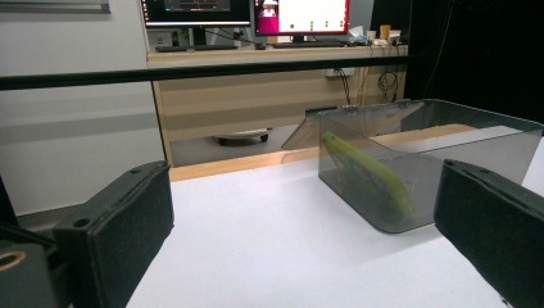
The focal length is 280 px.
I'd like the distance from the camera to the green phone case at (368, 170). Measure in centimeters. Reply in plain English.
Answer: The green phone case at (368, 170) sits 30.4 centimeters from the camera.
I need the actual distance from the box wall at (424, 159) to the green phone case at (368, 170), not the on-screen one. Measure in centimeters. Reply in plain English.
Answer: The actual distance between the box wall at (424, 159) and the green phone case at (368, 170) is close to 5.6 centimeters.
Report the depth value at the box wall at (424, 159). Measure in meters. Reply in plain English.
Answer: From the viewpoint of this photo, the box wall at (424, 159) is 0.270 meters away.
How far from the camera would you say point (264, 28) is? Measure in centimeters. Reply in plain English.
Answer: Looking through the camera, point (264, 28) is about 171.8 centimeters away.
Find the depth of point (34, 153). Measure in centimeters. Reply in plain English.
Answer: The estimated depth of point (34, 153) from the camera is 121.2 centimeters.
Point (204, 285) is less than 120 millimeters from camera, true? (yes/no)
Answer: no
